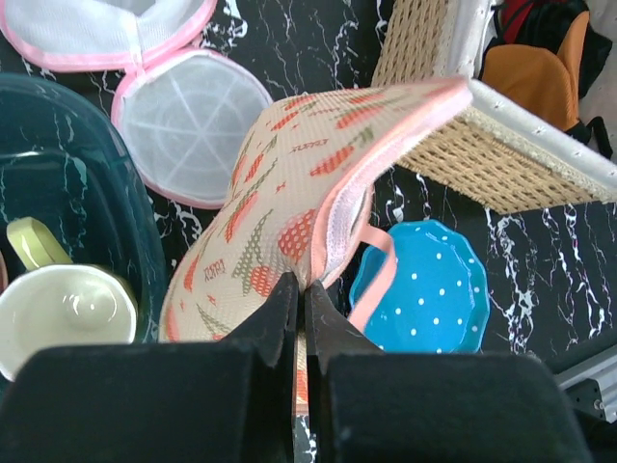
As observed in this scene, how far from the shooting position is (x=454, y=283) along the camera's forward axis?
476 mm

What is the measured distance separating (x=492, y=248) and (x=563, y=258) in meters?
0.143

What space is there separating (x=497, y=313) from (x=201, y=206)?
414mm

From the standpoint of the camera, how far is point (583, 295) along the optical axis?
57.4 centimetres

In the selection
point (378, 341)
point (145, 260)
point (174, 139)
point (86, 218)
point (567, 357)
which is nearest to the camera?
point (145, 260)

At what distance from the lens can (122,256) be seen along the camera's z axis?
0.346 m

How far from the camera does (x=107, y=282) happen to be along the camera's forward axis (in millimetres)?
249

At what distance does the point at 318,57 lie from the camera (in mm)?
443

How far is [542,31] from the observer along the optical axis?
0.438 m

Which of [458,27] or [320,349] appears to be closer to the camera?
[320,349]

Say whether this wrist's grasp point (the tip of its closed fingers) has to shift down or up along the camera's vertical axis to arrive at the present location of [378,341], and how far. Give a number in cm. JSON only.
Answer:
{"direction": "down", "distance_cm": 10.4}

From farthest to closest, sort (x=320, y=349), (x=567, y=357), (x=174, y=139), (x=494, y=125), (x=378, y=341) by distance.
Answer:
(x=567, y=357) > (x=378, y=341) > (x=174, y=139) > (x=494, y=125) > (x=320, y=349)

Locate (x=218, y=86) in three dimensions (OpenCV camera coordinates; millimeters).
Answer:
(-94, -153, 385)

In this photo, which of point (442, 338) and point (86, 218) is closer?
point (86, 218)

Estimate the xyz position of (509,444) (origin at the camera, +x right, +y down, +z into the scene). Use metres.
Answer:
(0.016, 0.017, 0.030)

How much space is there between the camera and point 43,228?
10.31 inches

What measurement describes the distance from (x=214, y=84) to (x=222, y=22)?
0.080 metres

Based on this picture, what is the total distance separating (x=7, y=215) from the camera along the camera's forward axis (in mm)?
326

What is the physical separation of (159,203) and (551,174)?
40.1 centimetres

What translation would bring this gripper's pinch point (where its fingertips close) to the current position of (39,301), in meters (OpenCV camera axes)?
(-0.169, 0.023, 0.085)

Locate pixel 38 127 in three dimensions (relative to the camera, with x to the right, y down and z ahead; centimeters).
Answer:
(-24.3, -9.6, 33.2)

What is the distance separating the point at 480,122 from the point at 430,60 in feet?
0.247

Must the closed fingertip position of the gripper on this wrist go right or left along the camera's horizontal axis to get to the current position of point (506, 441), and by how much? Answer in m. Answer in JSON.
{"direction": "right", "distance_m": 0.018}

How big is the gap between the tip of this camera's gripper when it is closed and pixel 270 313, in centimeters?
4.7

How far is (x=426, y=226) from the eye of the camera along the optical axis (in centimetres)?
45.4

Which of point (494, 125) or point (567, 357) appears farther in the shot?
point (567, 357)

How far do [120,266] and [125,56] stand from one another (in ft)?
0.626
